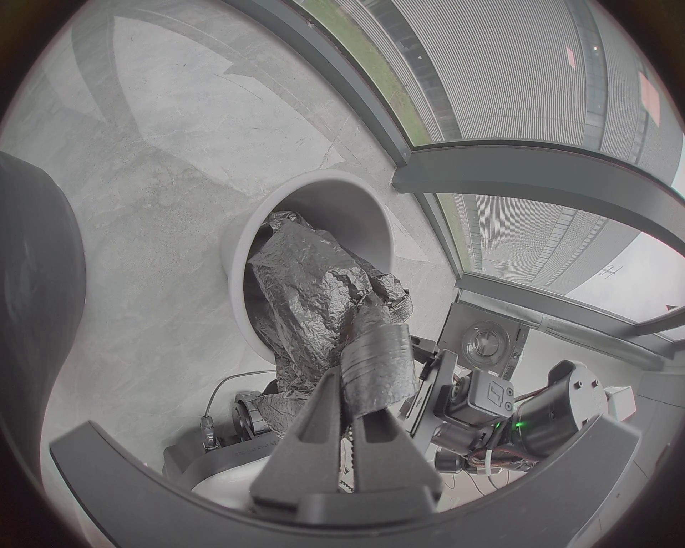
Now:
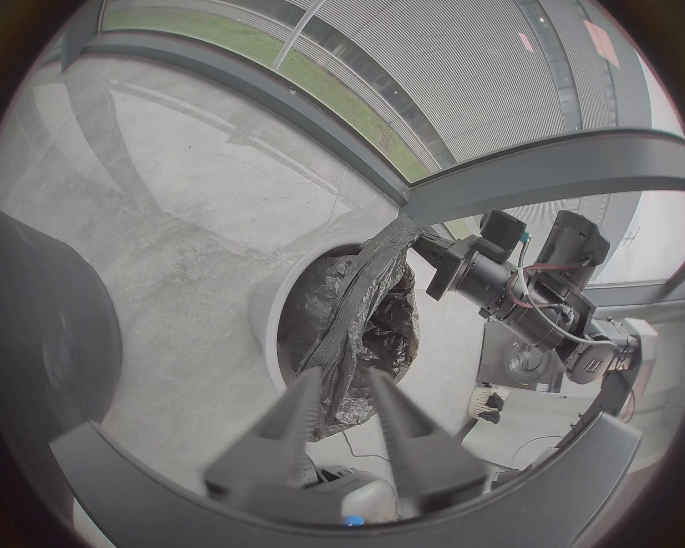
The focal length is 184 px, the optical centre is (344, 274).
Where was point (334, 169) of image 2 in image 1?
[337, 112]
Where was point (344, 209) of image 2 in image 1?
[339, 159]
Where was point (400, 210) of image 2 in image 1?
[396, 171]
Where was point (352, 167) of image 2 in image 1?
[356, 115]
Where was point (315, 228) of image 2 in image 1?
[305, 168]
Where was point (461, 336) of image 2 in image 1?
[427, 310]
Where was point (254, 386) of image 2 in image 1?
[219, 326]
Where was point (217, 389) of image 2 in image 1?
[180, 326]
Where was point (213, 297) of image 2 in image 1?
[184, 227]
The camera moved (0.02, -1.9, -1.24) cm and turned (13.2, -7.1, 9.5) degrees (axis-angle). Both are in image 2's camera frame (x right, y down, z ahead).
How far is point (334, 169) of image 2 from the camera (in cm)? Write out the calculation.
Same point in image 1: (337, 112)
Lens distortion: too large to triangulate
Depth ≈ 48.8 cm
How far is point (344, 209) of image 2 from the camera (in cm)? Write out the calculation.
Same point in image 1: (339, 159)
Lens distortion: too large to triangulate
Depth ≈ 50.5 cm
